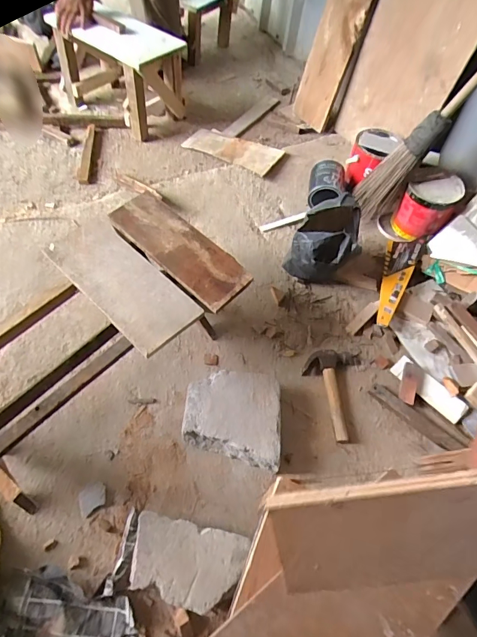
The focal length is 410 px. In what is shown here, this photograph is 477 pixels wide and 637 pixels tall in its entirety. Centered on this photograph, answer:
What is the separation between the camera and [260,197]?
1257mm

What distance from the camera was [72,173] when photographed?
4.301 feet

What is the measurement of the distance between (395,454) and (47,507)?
2.339ft

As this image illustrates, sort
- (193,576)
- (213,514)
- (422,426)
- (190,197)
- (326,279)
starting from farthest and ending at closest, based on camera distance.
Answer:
(190,197), (326,279), (422,426), (213,514), (193,576)

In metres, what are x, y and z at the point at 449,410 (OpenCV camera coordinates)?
(0.488, 0.213, 0.937)

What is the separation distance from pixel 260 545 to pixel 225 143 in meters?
1.235

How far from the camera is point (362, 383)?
0.964m

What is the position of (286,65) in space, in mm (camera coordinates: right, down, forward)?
(196, -1025, 1646)

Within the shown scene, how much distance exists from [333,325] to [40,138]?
1131mm

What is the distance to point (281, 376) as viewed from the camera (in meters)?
0.961

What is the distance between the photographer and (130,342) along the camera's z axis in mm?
760

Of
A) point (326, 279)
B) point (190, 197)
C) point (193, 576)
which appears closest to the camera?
point (193, 576)

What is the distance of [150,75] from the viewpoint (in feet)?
4.134

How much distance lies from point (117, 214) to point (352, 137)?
92.0cm

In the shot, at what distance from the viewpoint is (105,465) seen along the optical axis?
0.832m

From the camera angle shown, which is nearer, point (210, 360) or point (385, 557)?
point (385, 557)

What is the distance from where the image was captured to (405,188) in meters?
1.131

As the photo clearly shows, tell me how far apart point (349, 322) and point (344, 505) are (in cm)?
72.6

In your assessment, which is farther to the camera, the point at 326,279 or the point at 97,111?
the point at 97,111

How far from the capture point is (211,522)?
0.791 meters

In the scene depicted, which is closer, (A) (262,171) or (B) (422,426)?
(B) (422,426)

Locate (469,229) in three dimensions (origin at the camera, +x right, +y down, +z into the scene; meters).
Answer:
(0.619, -0.238, 1.087)

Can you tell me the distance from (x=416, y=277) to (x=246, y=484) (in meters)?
0.721
